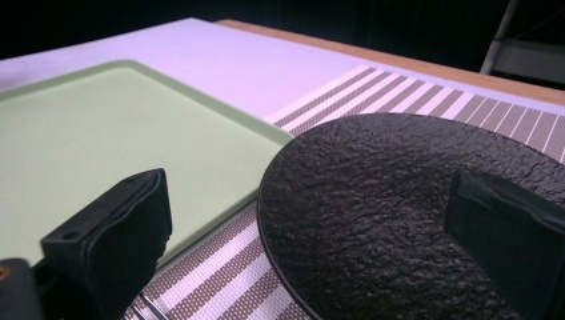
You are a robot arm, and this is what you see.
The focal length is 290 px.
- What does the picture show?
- A pale green tray and a round black plate with a rough surface sit on a table, with dark gripper fingers in the foreground.
- What's the spatial distance between point (483, 275) and the plate at (400, 200)? (Unit: centimeters)
- 6.3 centimeters
- farther from camera: point (259, 239) or point (483, 275)?
- Point (259, 239)
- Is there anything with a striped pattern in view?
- Yes, a striped mat.
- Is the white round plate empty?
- The round plate is black, not white, and nothing is resting on the part of it that can be seen.
